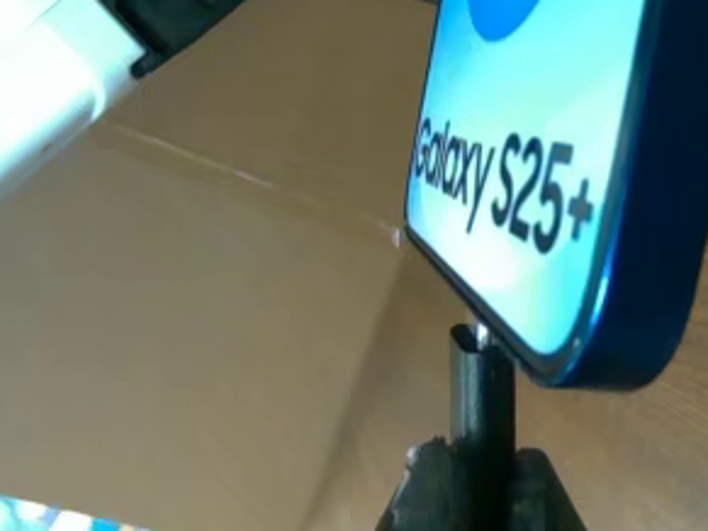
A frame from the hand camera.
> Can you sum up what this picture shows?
A phone showing "Galaxy S25+" on its screen is tilted above a black upright piece, with a brown surface behind it and part of a white object at the top left.
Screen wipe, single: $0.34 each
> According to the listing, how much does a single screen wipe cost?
A single screen wipe costs $0.34.
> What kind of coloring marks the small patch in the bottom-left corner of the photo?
It has a patchy pattern of blue and white.
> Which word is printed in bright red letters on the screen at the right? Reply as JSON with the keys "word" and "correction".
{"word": "Galaxy", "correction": "The letters are dark, not bright red."}
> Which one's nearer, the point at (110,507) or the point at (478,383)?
the point at (478,383)
